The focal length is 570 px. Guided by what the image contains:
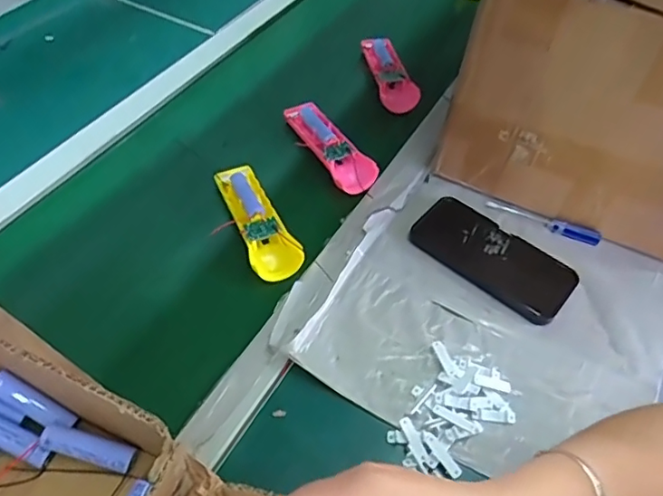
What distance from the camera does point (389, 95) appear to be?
689mm

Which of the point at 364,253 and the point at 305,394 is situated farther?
the point at 364,253

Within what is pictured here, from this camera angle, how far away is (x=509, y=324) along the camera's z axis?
0.539 m

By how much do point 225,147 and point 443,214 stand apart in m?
0.274

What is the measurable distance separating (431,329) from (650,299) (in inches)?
8.91

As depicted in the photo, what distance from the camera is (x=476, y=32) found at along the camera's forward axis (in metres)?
0.535

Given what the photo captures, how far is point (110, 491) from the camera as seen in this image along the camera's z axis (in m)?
0.394

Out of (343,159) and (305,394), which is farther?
(343,159)

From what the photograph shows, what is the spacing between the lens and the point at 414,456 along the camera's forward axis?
1.492ft

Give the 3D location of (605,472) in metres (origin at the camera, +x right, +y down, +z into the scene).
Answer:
(0.154, 0.126, 0.318)

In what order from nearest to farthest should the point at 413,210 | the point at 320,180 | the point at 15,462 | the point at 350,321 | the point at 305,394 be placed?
the point at 15,462, the point at 305,394, the point at 350,321, the point at 413,210, the point at 320,180

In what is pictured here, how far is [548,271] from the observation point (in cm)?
56.9

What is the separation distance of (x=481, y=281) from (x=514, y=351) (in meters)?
0.075

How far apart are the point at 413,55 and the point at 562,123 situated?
62.4cm

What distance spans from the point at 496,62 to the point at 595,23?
104mm

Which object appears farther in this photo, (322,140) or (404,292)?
(322,140)

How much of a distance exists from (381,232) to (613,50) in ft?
0.858

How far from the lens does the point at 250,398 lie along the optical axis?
47.6 cm

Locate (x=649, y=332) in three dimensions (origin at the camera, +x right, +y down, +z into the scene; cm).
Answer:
(30.4, 8.1, 54.0)

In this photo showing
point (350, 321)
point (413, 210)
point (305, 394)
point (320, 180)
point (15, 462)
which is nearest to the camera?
point (15, 462)

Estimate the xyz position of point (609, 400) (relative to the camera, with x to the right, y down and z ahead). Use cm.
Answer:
(24.3, 13.4, 49.5)

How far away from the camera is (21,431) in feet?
1.329

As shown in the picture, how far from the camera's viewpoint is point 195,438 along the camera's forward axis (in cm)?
45.5
